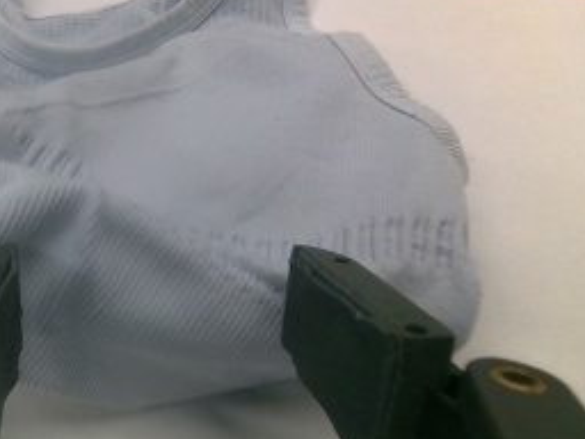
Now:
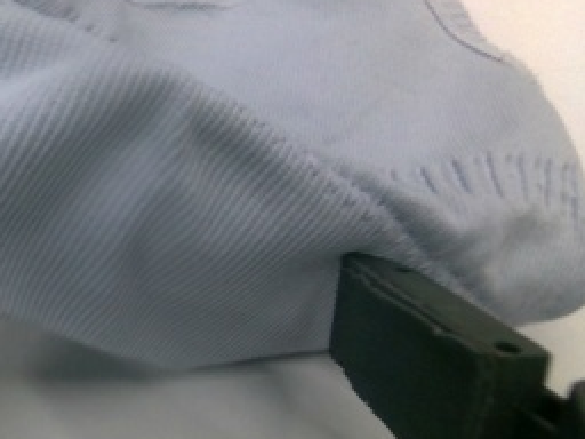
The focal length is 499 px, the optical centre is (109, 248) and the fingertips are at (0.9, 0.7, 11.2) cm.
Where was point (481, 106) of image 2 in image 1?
[385, 167]
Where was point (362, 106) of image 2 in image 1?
[278, 179]
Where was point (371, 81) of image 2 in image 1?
[290, 153]
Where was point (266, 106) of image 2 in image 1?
[188, 192]
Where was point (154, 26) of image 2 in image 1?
[110, 122]
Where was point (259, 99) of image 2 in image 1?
[184, 185]
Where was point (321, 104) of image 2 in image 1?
[239, 183]
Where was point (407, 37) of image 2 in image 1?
[329, 105]
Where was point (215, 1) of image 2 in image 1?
[167, 86]
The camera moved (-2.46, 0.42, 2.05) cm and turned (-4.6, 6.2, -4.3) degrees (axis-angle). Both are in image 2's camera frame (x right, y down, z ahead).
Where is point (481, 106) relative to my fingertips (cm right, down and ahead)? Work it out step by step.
Match in image 1: (385, 167)
Lens distortion: small
Corrected for the turn = (385, 167) rotated by (4.6, -6.2, 4.3) degrees = (328, 149)
Parallax in x = 328 - 481 = -153 px
Pixels from centre = 328 - 109 = 219 px
Depth = (focal length × move right - pixels from centre × move ahead) / parallax = (499 × (-2.46) - 219 × 2.05) / (-153) = (-1227.54 - 448.95) / (-153) = -1676.49 / (-153) = 11.0 cm
Right of the camera = (x - centre x) × depth / focal length = (481 - 109) × 11.0 / 499 = 8.2 cm
Down from the camera = (y - centre y) × depth / focal length = (106 - 248) × 11.0 / 499 = -3.1 cm
Offset = (right, down, depth) - fingertips = (8.2, -3.1, 11.0) - (0.9, 0.7, 11.2) = (7.3, -3.8, -0.2) cm
If I closed now, would that point be between the fingertips? no
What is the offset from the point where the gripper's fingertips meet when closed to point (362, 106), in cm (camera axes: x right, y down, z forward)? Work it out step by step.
Match in image 1: (278, 179)
Lens distortion: small
Corrected for the turn = (278, 179) rotated by (4.6, -6.2, 4.3) degrees = (228, 151)
Parallax in x = 228 - 362 = -134 px
Pixels from centre = 228 - 109 = 119 px
Depth = (focal length × move right - pixels from centre × move ahead) / parallax = (499 × (-2.46) - 119 × 2.05) / (-134) = (-1227.54 - 243.95) / (-134) = -1471.49 / (-134) = 11.0 cm
Right of the camera = (x - centre x) × depth / focal length = (362 - 109) × 11.0 / 499 = 5.6 cm
Down from the camera = (y - centre y) × depth / focal length = (106 - 248) × 11.0 / 499 = -3.1 cm
Offset = (right, down, depth) - fingertips = (5.6, -3.1, 11.0) - (0.9, 0.7, 11.2) = (4.7, -3.8, -0.2) cm
If I closed now, would that point be between the fingertips? no
